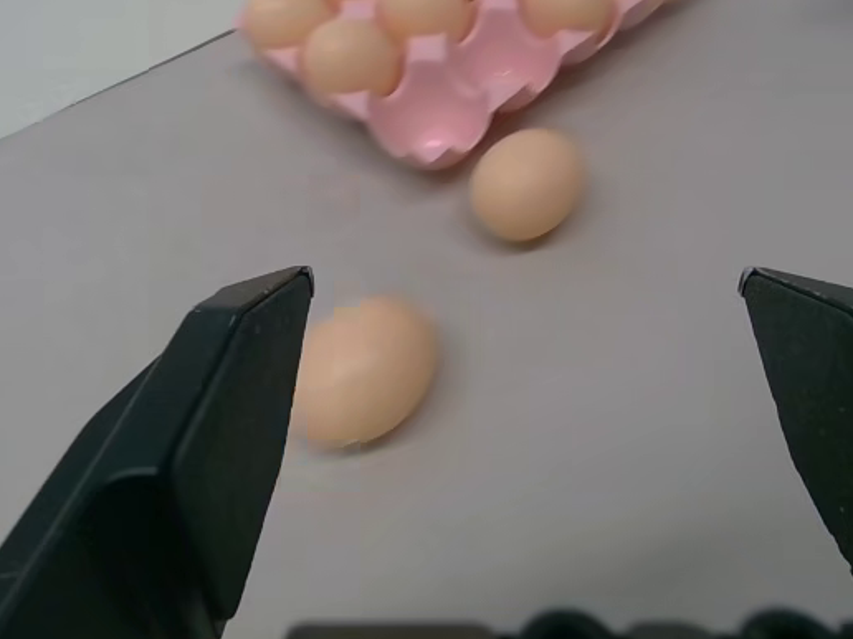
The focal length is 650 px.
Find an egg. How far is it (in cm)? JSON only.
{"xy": [369, 365], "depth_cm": 18.0}
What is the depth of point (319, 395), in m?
0.18
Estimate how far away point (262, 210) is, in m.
0.26
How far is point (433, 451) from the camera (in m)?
0.20
